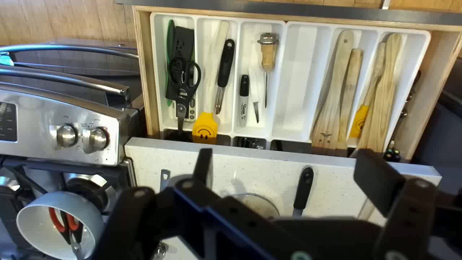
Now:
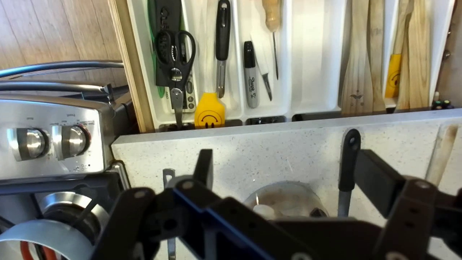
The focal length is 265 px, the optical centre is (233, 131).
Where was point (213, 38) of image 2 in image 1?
[217, 68]
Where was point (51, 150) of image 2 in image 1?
[79, 143]
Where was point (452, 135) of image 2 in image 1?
hidden
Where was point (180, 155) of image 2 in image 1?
[176, 161]
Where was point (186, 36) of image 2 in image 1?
[194, 66]
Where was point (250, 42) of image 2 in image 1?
[247, 75]
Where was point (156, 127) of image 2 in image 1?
[161, 130]
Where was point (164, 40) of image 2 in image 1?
[176, 65]
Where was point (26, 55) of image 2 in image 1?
[53, 20]
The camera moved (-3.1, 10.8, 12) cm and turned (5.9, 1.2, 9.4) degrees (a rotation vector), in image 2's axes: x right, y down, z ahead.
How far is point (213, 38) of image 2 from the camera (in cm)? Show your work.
Same point in image 1: (217, 68)
Lens distortion: small
Without the rotation = (217, 68) rotated by (-5.9, -1.2, -9.4) degrees = (204, 100)
Shift in y = 100 - 38 = 62 px
Pixels from centre = 100 - 131 = -31 px
Depth = (focal length * move down - pixels from centre * move ahead) / shift = (265 * 10.8 - (-31) * 12) / 62 = (2862 - (-372)) / 62 = 3234 / 62 = 52.2 cm
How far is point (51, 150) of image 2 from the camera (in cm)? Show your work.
Same point in image 1: (79, 143)
Lens distortion: small
Without the rotation = (79, 143) rotated by (-5.9, -1.2, -9.4) degrees = (76, 197)
Shift in y = 197 - 150 = 47 px
Pixels from centre = 197 - 131 = 66 px
Depth = (focal length * move down - pixels from centre * move ahead) / shift = (265 * 10.8 - 66 * 12) / 47 = (2862 - 792) / 47 = 2070 / 47 = 44.0 cm
